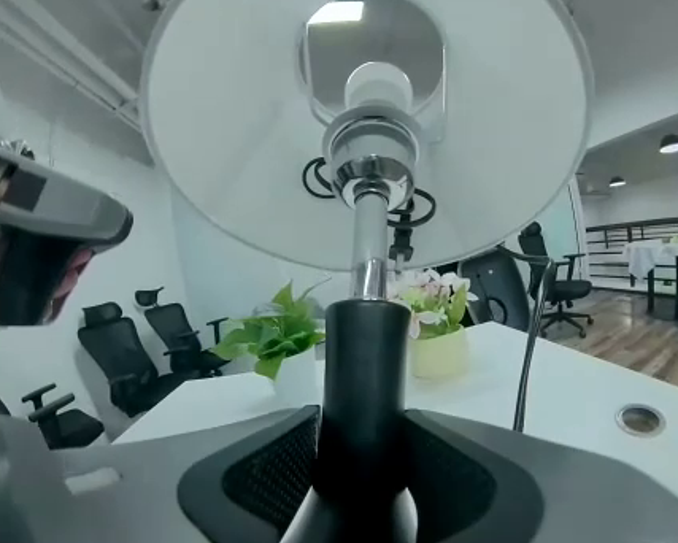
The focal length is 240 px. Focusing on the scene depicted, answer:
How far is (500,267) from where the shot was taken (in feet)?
3.14

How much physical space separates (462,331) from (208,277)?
2656mm

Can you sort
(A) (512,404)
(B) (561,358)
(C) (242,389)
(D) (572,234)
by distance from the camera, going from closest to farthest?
(A) (512,404) < (B) (561,358) < (C) (242,389) < (D) (572,234)

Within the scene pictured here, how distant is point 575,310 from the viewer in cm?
183.2

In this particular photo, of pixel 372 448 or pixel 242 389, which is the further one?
pixel 242 389

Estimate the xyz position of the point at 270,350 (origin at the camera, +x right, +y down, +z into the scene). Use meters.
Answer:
(-0.107, 0.119, 0.355)

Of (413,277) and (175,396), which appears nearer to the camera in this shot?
(413,277)

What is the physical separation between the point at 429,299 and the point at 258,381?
41.6cm

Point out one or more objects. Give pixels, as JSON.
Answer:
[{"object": "thin black cord", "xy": [524, 380]}]

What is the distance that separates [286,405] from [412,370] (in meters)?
0.23

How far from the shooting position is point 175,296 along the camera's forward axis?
2360 millimetres

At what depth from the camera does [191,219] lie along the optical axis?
250.1cm

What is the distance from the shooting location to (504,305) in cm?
92.8

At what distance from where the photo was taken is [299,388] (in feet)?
1.25

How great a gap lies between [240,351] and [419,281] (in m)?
0.32

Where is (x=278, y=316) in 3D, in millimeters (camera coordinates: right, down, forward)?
(-101, 74, 390)

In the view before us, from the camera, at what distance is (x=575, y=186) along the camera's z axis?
2.40 metres

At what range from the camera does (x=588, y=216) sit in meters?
2.61
